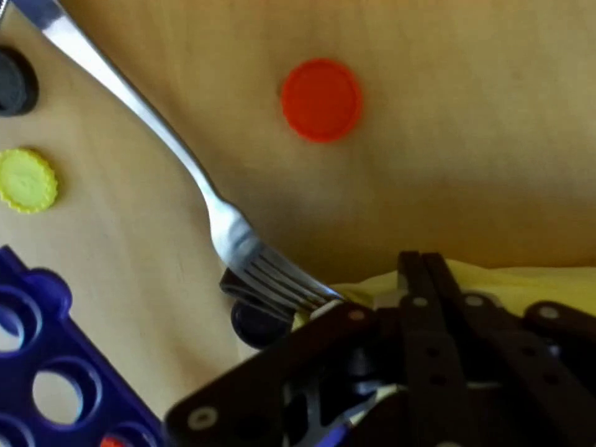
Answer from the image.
Suppose the yellow disc at (23, 174) is centered in the frame; which way should the camera turn to center the red disc at (321, 95) instead, right or left?
right
If the red disc at (321, 95) is towed to the left on screen, is it being pulled toward the yellow disc at (23, 174)?
yes
